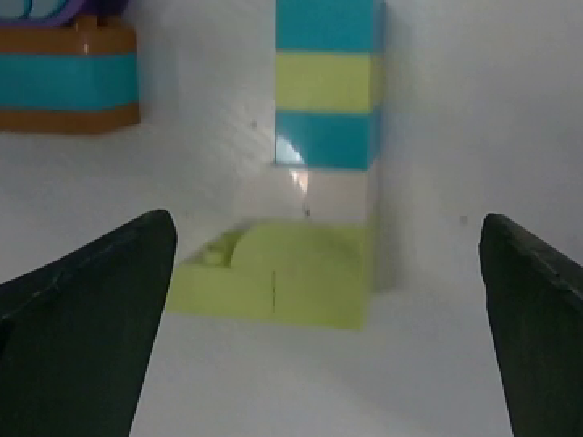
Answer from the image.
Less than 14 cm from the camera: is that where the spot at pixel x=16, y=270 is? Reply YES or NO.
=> NO
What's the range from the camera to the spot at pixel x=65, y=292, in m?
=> 0.100 m
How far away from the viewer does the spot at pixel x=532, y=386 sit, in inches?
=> 4.2 in
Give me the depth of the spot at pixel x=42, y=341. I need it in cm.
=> 9.4 cm
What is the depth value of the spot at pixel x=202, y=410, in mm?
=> 287 mm
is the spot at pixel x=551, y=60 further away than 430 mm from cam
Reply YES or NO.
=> NO
